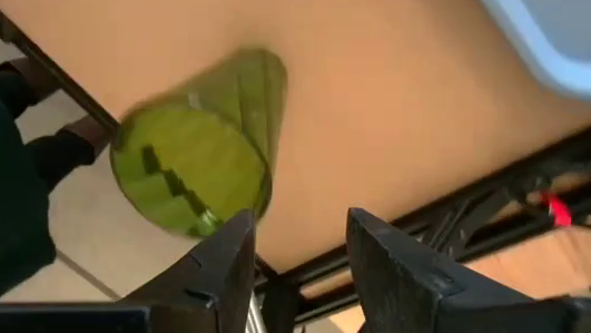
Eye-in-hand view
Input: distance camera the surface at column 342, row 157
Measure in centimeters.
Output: I'd say 36.6 centimeters.
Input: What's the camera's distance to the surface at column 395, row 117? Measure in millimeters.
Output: The camera is 336 millimeters from the surface at column 395, row 117.
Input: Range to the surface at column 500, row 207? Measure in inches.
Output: Maybe 14.3 inches.
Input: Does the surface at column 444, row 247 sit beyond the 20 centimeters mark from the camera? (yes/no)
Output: Yes
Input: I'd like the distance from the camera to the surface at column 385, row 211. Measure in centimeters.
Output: I'd say 40.3 centimeters.
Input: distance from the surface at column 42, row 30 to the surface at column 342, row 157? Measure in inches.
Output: It's about 12.1 inches.
